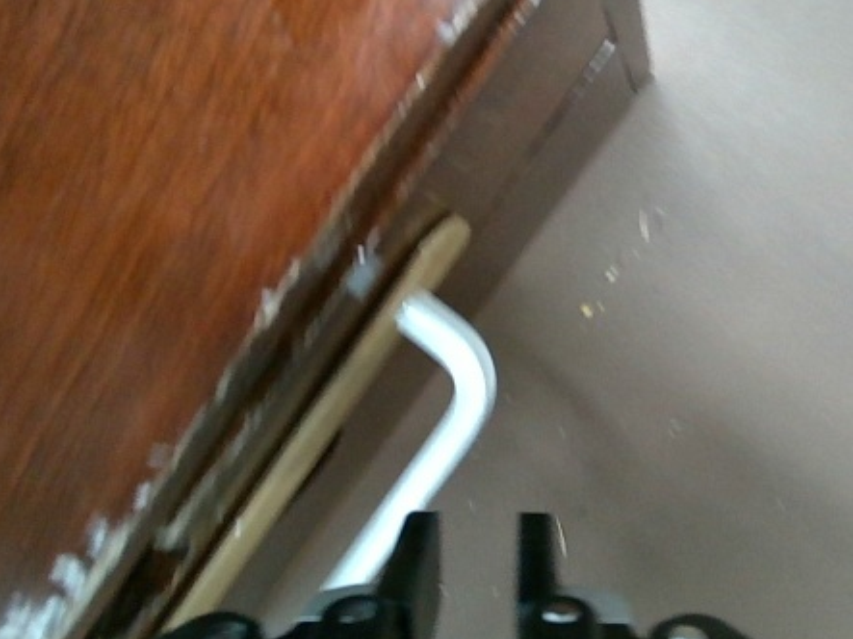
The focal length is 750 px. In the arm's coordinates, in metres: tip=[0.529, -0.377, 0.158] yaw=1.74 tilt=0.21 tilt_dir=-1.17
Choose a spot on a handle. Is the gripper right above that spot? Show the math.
Handle: at (428, 322)
Going straight down, the gripper lands at: (574, 374)
Gap right in the image ~ -0.013 m
Gap up in the image ~ 0.053 m
Image right, in the arm's axes = (cos(yaw), sin(yaw)) = (cos(1.74), sin(1.74)) = (-0.168, 0.986)
Image up, in the arm's axes = (-sin(yaw), cos(yaw)) = (-0.986, -0.168)
Move = gap right * image right + gap up * image up = -0.013 * (-0.168, 0.986) + 0.053 * (-0.986, -0.168) = (-0.050, -0.022) m
Target = tip + move = (0.529, -0.377) + (-0.050, -0.022) = (0.479, -0.399) m
Distance to move = sqrt((-0.050)**2 + (-0.022)**2) = 0.055 m
Lined up (within 0.02 m)? 0.055 >= 0.02, so no
